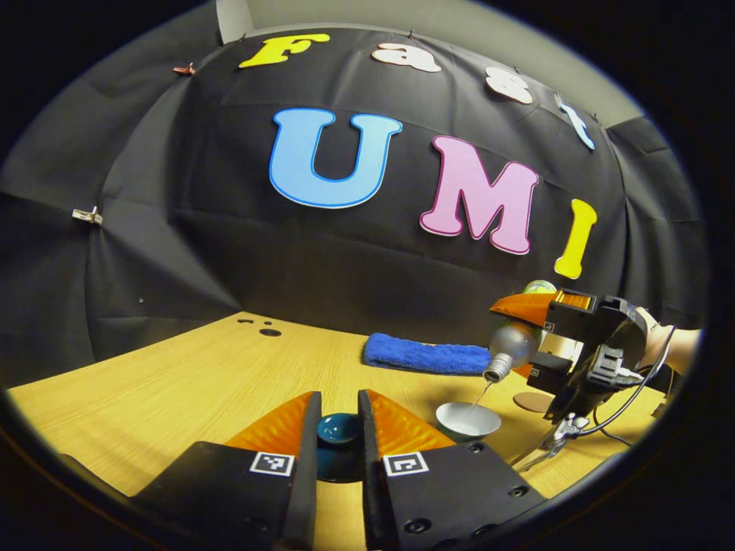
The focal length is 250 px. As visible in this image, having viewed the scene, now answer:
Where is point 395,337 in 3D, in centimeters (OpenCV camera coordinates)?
(8.1, 19.5, 66.7)

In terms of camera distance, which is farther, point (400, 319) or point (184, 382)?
point (400, 319)

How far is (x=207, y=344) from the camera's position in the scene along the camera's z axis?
1.202ft

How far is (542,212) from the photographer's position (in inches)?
23.99

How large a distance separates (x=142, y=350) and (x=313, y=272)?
0.448 metres

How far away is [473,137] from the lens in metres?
0.568

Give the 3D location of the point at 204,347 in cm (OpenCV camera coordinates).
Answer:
(-28.8, 14.6, 35.1)

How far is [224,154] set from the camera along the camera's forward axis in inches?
19.66

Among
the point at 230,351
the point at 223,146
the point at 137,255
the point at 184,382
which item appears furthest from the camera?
the point at 223,146

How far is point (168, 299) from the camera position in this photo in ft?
1.640

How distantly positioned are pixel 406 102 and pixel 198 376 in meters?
0.854

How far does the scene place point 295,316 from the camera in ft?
2.117

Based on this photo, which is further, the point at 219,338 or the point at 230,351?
the point at 219,338

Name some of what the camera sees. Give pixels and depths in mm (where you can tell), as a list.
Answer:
- capless water bottle (511,348)
- open pale teacup (468,420)
- table (195,383): 230 mm
- folded blue towel (426,355): 503 mm
- round brown coaster (532,401)
- dark teal teacup lid (338,430)

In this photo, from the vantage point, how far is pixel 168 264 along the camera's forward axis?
0.491 metres

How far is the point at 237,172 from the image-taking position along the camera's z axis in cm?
51.8

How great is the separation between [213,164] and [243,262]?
1.070ft

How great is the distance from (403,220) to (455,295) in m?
0.266
